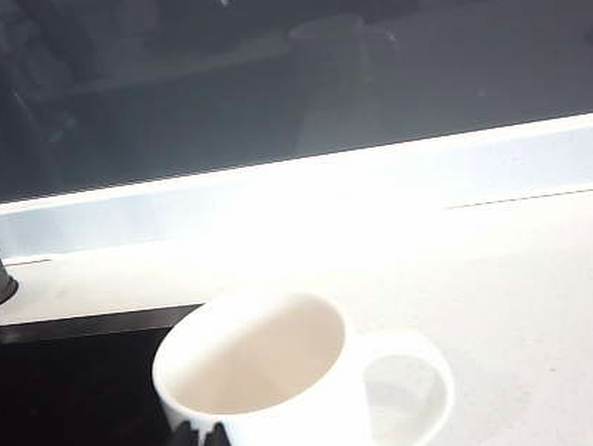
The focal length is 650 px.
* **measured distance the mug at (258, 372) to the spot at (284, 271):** 184 mm
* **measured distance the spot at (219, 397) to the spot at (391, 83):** 291 mm
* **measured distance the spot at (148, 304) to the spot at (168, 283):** 29 mm
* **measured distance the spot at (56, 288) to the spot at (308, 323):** 315 mm
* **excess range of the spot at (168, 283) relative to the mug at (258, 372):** 200 mm
